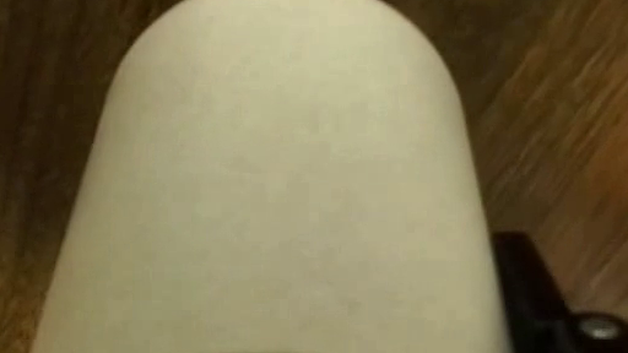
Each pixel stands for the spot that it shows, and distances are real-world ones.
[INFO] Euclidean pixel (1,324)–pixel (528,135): 16.0 cm
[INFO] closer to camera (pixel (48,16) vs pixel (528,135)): Pixel (48,16)
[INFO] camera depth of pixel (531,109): 25.2 cm
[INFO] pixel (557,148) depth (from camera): 26.0 cm
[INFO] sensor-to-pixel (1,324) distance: 25.9 cm
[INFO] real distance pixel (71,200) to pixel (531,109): 12.9 cm
